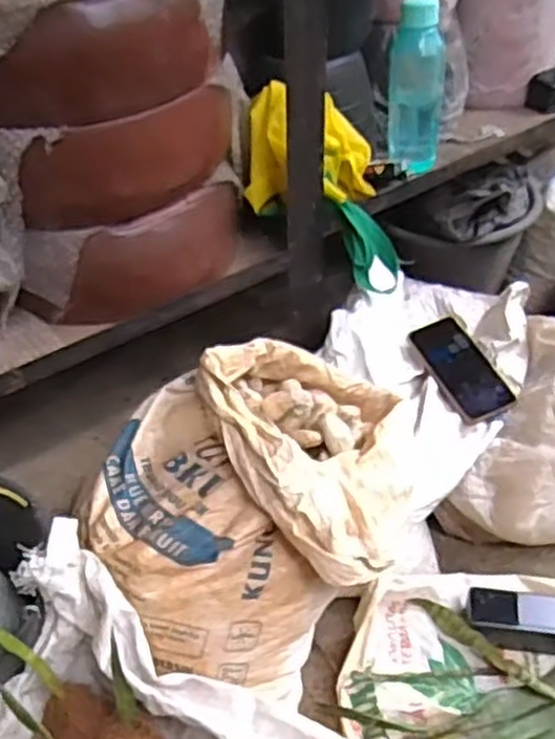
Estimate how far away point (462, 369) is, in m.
1.060
